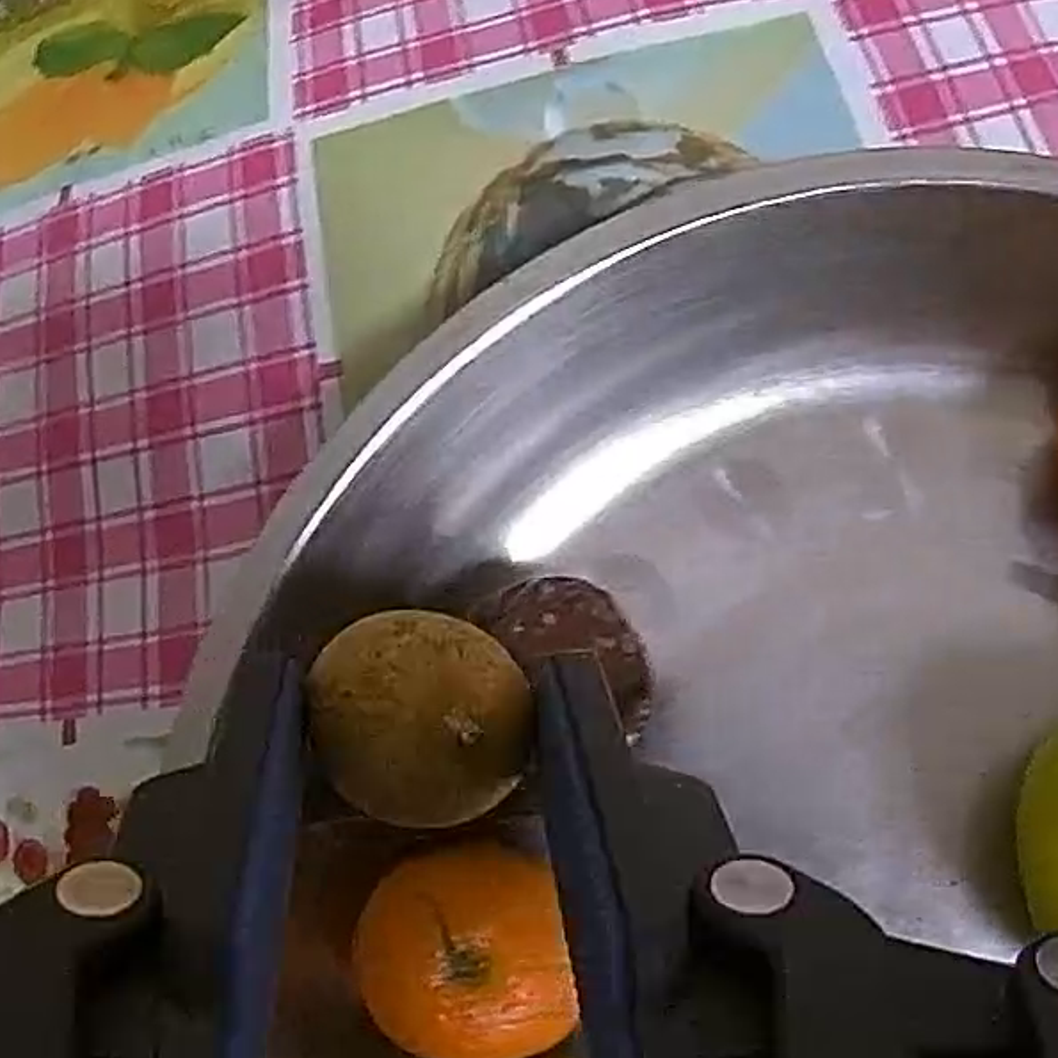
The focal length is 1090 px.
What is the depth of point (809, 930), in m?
0.072
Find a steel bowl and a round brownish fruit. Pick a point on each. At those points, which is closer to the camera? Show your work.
Steel bowl: at (763, 406), depth ~ 18.7 cm
Round brownish fruit: at (416, 710), depth ~ 11.6 cm
Comparison: 11.6 < 18.7
Closer to the camera: round brownish fruit
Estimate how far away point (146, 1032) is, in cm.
6.9
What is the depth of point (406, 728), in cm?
11.6
